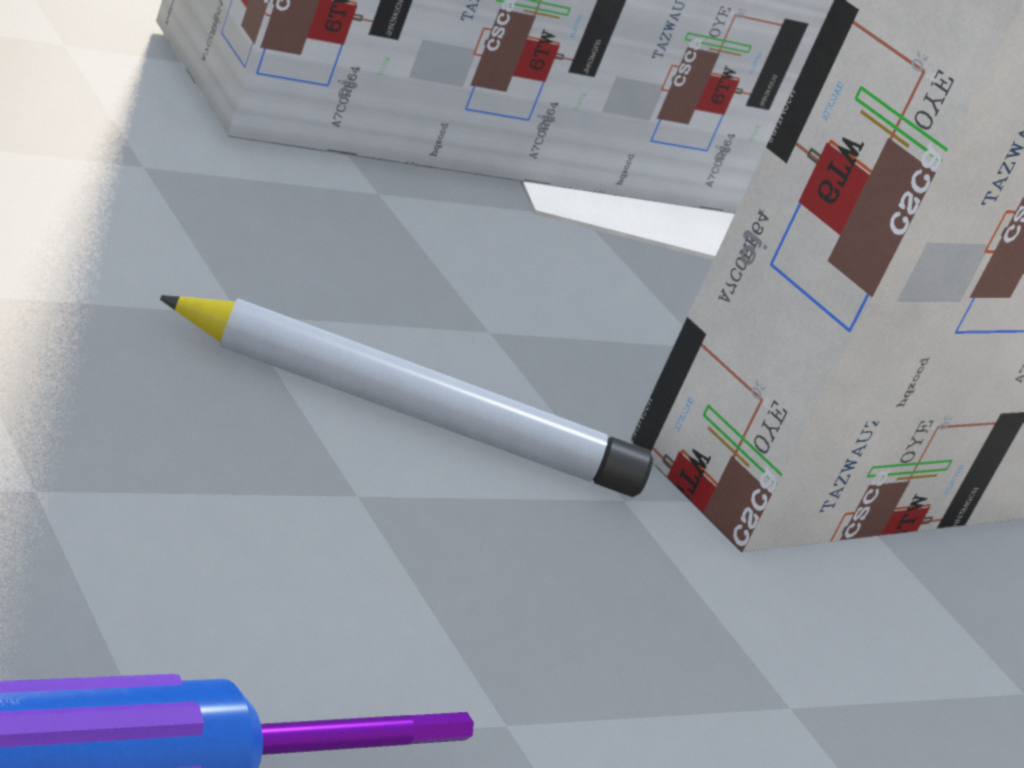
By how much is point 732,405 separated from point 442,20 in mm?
129

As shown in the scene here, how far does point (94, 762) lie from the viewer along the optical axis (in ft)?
0.80

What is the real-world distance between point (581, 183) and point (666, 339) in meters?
0.07

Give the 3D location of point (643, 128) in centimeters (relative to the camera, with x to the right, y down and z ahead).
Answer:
(3.2, -6.2, 49.1)

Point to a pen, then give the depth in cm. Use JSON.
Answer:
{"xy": [419, 392], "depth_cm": 36.5}

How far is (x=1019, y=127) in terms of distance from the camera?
341 millimetres

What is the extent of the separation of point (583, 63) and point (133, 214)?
0.408 feet

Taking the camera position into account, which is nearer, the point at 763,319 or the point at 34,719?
the point at 34,719

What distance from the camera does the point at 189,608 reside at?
0.975 ft

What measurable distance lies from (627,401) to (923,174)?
0.09 m

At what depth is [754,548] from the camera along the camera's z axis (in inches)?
14.65

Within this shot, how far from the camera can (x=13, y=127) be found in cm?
41.3

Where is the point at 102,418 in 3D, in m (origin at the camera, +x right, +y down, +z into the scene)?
(-0.068, 0.006, 0.332)

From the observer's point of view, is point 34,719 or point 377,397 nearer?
point 34,719

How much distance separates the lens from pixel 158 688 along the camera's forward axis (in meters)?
0.25

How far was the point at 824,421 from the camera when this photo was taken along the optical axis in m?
0.36

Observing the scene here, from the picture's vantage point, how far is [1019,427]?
40.2cm

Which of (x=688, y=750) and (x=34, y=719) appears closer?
(x=34, y=719)
